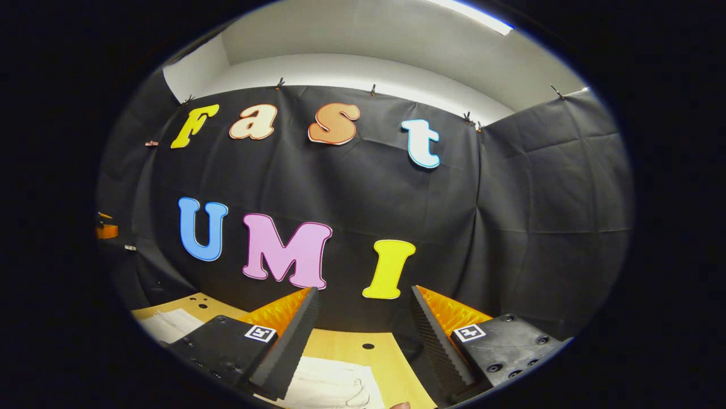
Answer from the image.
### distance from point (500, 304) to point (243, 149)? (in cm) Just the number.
138.7

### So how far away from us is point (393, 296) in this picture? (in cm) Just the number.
69.8

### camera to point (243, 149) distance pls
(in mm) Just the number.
641

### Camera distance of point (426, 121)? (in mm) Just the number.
812

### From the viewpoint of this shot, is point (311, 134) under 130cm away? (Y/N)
Y

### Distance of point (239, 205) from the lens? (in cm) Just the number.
62.9

